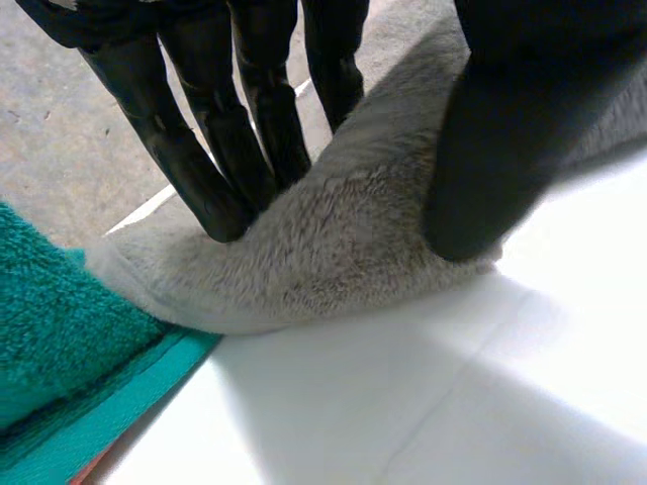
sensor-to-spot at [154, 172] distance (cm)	55.1
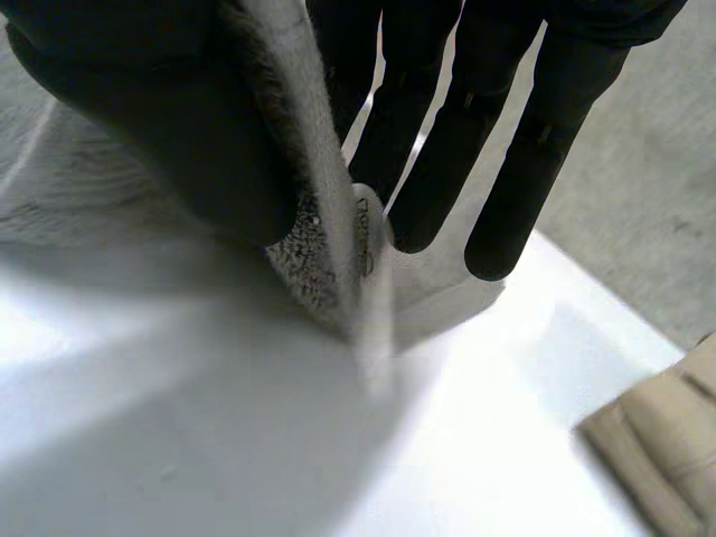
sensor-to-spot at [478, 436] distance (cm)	19.2
